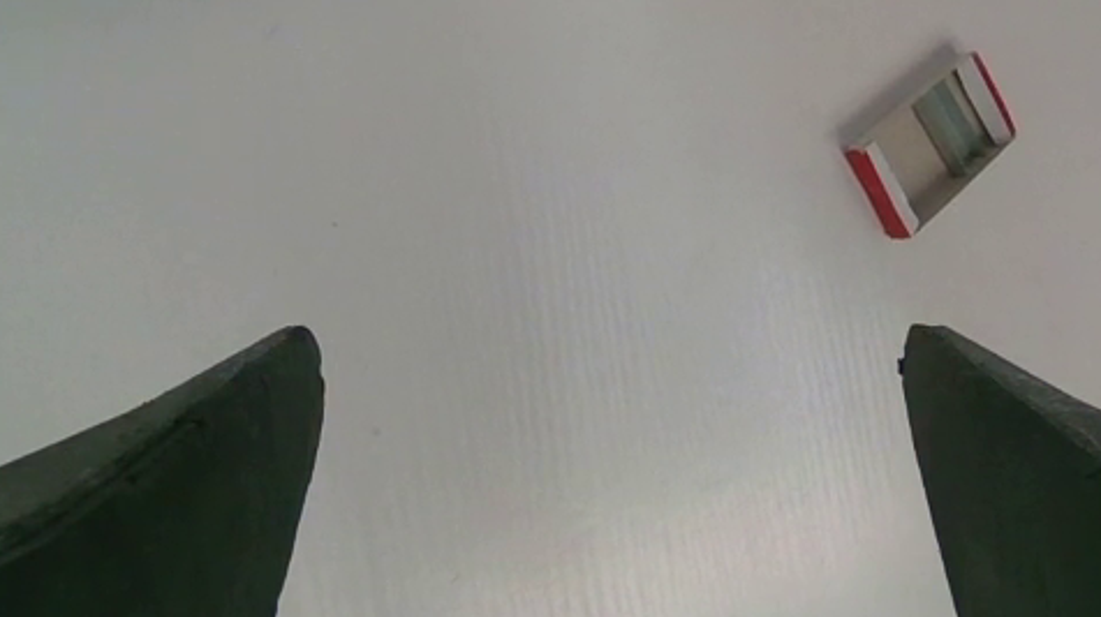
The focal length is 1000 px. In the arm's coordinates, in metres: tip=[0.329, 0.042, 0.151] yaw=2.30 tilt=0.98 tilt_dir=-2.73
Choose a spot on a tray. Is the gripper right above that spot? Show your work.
Tray: at (928, 144)
Going straight down, the gripper lands at: (399, 313)
Error right in the image ≈ 0.193 m
Error up in the image ≈ 0.057 m
Image right, in the arm's axes = (cos(yaw), sin(yaw)) = (cos(2.30), sin(2.30)) = (-0.666, 0.746)
Image up, in the arm's axes = (-sin(yaw), cos(yaw)) = (-0.746, -0.666)
Move = error right · image right + error up · image up = 0.193 · (-0.666, 0.746) + 0.057 · (-0.746, -0.666) = (-0.171, 0.106) m
Goal = tip + move = (0.329, 0.042) + (-0.171, 0.106) = (0.158, 0.148) m
Distance to move = √((-0.171)² + 0.106²) = 0.201 m
Lined up (within 0.02 m)? 0.201 ≥ 0.02, so no
